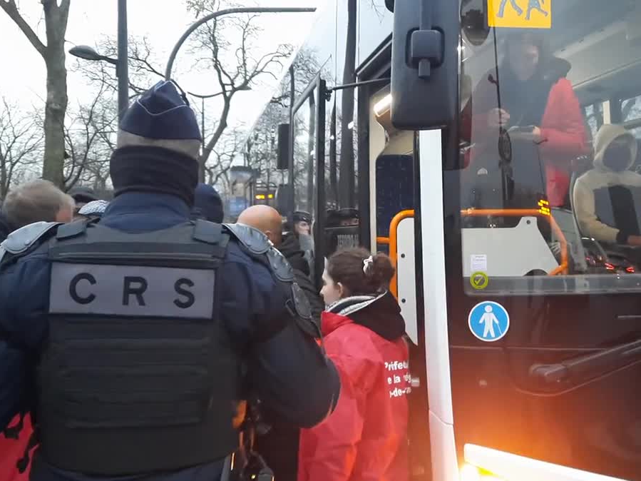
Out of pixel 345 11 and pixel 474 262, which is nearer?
pixel 474 262

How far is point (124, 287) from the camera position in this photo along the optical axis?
1.88m

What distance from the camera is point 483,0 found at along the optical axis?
2.53 m

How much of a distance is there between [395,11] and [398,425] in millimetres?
1717

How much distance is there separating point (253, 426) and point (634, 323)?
1348 millimetres

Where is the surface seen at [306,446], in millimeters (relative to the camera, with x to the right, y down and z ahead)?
(-56, 823, 2718)

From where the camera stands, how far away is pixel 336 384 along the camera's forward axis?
2.12 m

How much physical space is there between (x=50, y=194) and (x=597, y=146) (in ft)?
10.9

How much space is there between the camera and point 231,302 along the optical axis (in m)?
1.95

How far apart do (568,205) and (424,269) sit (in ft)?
1.95

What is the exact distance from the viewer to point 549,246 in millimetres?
2448

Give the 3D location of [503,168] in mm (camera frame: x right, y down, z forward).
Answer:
(681, -270, 2495)

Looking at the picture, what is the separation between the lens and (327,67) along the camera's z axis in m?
4.84

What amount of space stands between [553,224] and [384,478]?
50.8 inches

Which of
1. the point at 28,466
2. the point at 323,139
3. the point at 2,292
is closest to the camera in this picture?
the point at 2,292

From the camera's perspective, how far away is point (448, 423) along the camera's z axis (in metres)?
2.47

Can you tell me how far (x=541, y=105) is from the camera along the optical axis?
2.51m

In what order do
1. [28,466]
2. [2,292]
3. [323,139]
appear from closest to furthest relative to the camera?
[2,292], [28,466], [323,139]

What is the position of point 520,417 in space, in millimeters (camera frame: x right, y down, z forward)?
(702, 623, 2349)

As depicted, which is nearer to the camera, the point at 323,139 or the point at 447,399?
the point at 447,399

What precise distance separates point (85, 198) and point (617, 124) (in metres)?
4.94

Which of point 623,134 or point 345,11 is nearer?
point 623,134

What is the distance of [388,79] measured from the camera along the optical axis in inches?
124
